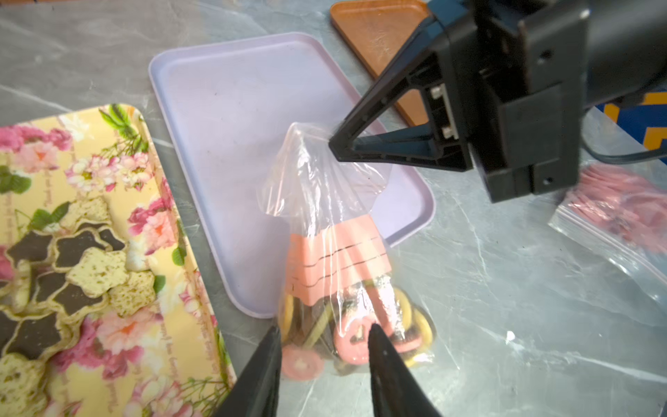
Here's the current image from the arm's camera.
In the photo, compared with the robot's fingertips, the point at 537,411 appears lower.
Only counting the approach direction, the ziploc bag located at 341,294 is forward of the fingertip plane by 3.5 cm.
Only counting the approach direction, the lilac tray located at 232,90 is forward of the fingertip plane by 24.6 cm.
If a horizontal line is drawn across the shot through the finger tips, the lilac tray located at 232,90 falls above it.
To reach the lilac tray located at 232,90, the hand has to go left.
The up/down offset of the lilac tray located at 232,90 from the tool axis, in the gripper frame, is 7.6 cm up.
